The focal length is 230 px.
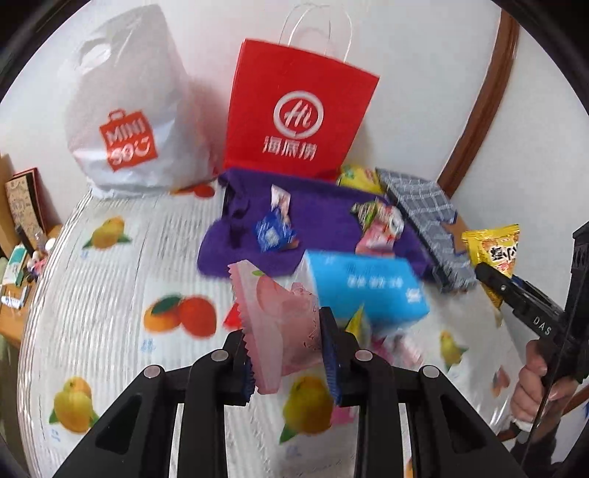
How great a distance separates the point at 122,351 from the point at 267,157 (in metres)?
0.370

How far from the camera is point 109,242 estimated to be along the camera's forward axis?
244mm

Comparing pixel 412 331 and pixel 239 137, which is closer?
pixel 412 331

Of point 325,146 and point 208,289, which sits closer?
point 208,289

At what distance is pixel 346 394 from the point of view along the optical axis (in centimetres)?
6.1

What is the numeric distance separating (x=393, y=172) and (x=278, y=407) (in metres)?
0.573

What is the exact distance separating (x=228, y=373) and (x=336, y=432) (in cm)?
17.5

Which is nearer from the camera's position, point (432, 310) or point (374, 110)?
point (432, 310)

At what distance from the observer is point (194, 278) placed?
25.3 cm

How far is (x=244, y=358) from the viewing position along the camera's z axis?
7.8 cm

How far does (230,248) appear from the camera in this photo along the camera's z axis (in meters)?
0.254

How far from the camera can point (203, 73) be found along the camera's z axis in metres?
0.303

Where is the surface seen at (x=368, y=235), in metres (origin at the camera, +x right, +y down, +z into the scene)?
(0.131, -0.034, 0.364)

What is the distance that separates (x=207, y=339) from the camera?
20.9cm

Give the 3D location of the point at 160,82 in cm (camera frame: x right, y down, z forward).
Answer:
(-16.9, -22.5, 19.2)

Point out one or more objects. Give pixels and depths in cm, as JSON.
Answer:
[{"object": "purple cloth", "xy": [313, 224], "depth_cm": 37.6}, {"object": "blue tissue pack", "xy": [364, 287], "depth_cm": 23.0}, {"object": "pink peach-print packet", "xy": [280, 324], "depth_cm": 9.6}]

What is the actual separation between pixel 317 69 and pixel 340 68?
3.9cm

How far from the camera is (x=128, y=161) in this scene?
10.31 inches
